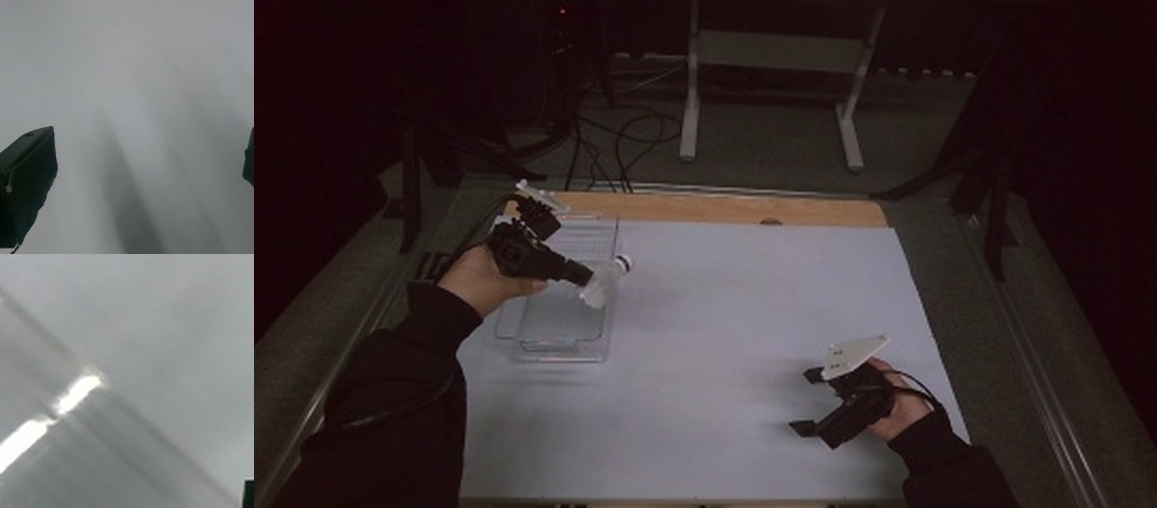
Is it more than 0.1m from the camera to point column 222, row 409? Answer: Yes
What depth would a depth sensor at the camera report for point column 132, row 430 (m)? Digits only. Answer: 0.284
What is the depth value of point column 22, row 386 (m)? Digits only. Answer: 0.296
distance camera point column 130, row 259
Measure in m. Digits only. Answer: 0.324
